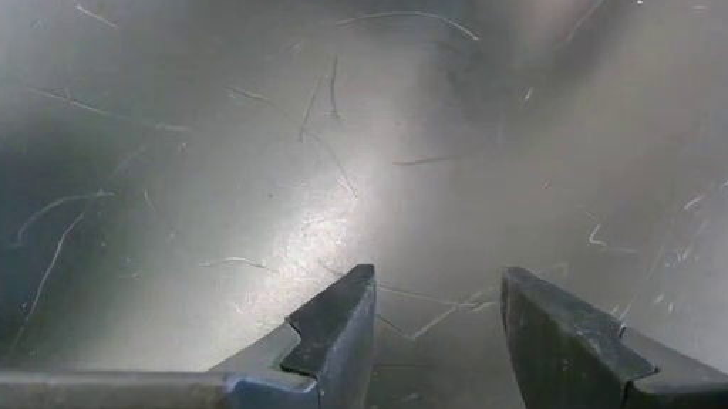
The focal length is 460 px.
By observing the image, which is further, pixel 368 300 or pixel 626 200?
pixel 626 200

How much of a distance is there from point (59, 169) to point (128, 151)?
0.025m

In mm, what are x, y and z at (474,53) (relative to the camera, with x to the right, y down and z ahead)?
(47, -65, 195)

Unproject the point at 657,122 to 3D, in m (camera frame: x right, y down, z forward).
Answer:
(0.125, -0.035, 0.186)

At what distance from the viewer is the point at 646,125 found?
18.6 cm

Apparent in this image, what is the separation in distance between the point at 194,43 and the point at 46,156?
0.231 feet

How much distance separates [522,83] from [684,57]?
78mm

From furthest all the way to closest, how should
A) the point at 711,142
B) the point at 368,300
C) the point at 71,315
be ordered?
1. the point at 711,142
2. the point at 71,315
3. the point at 368,300

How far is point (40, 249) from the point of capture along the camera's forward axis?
16.9 centimetres

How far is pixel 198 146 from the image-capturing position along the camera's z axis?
181 mm

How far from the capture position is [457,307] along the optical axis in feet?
0.539

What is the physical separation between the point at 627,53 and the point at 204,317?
20.5 centimetres

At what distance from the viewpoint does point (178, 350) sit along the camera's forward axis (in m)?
0.160

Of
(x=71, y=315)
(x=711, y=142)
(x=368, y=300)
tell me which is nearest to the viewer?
(x=368, y=300)

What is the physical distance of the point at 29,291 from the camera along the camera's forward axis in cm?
16.5

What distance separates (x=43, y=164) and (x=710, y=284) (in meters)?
0.257

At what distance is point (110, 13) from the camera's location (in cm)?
19.8

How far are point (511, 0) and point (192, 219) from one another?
6.45 inches

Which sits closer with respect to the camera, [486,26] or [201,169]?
[201,169]

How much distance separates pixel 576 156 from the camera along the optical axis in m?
0.181

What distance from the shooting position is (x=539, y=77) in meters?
0.192

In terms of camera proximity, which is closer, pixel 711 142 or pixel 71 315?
pixel 71 315

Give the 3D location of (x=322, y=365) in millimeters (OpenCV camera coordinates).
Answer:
(-6, 22, 62)
